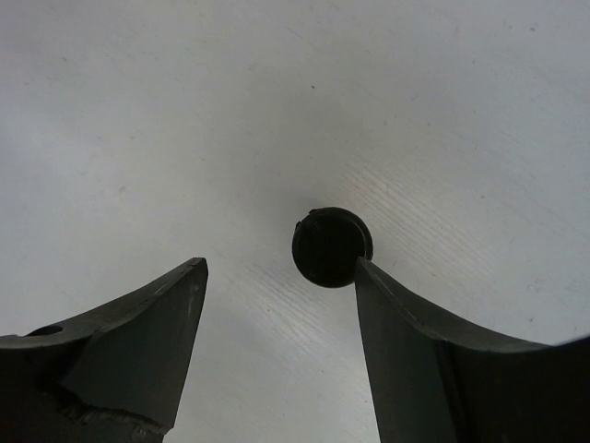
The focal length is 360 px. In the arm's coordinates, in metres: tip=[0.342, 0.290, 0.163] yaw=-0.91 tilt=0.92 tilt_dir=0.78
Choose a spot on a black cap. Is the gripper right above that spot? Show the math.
Black cap: at (330, 245)
Going straight down, the gripper lands at: (293, 261)
Gap right in the image ≈ 0.018 m
Gap up in the image ≈ 0.009 m
Image right, in the arm's axes = (cos(yaw), sin(yaw)) = (cos(-0.91), sin(-0.91)) = (0.614, -0.790)
Image up, in the arm's axes = (-sin(yaw), cos(yaw)) = (0.790, 0.614)
Move = gap right × image right + gap up × image up = 0.018 × (0.614, -0.790) + 0.009 × (0.790, 0.614) = (0.018, -0.009) m
Goal = tip + move = (0.342, 0.290) + (0.018, -0.009) = (0.360, 0.281) m
Distance to move = √(0.018² + (-0.009)²) = 0.02012 m
Lined up (within 0.02 m)? 0.02012 ≥ 0.02, so no
